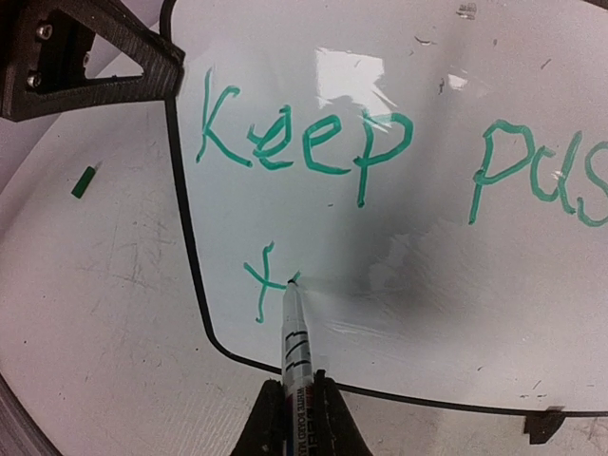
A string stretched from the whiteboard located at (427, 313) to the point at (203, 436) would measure 7 in.
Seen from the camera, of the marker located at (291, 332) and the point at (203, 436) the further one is the point at (203, 436).
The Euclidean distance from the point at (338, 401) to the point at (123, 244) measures 11 in.
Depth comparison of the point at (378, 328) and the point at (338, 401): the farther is the point at (378, 328).
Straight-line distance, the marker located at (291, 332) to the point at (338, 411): 2 in.
